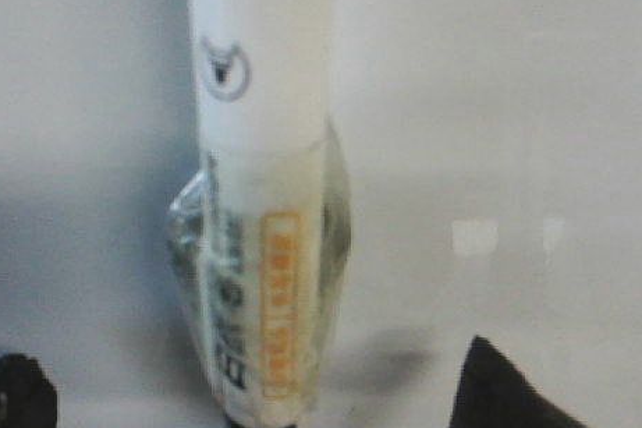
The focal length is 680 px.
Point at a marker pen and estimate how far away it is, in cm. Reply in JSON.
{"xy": [258, 240], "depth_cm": 8.3}
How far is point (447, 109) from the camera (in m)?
0.10
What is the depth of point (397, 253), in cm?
11.8
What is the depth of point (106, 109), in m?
0.10
